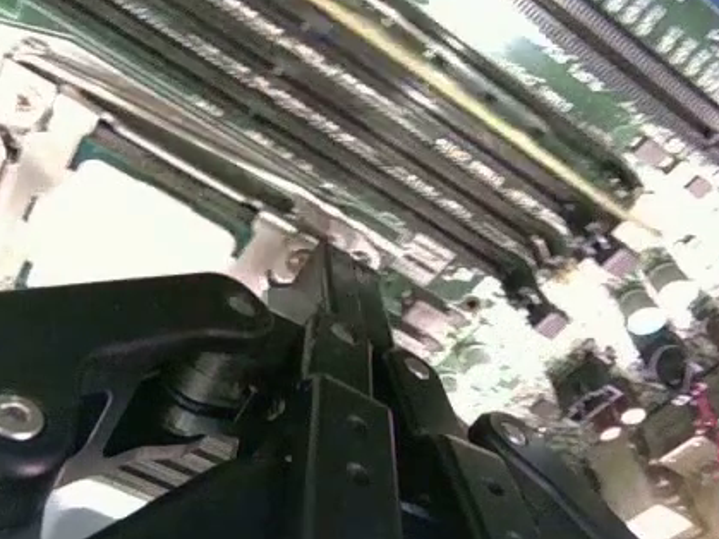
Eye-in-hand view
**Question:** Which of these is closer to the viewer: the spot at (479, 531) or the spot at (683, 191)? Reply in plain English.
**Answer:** Closer: the spot at (479, 531)

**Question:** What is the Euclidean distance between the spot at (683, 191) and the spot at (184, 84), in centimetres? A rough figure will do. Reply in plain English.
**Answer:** My estimate is 11 centimetres.

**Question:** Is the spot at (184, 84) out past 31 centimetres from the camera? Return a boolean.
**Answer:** False

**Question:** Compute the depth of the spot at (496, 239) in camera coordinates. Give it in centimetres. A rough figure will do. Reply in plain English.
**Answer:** Around 17 centimetres.

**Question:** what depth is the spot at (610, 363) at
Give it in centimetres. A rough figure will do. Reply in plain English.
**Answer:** Close to 19 centimetres.

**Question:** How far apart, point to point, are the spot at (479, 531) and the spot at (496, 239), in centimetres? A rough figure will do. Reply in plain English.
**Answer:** Around 9 centimetres.

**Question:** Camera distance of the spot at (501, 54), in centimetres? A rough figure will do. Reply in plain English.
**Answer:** About 14 centimetres.

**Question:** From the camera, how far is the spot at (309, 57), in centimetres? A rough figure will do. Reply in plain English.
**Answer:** Maybe 14 centimetres.

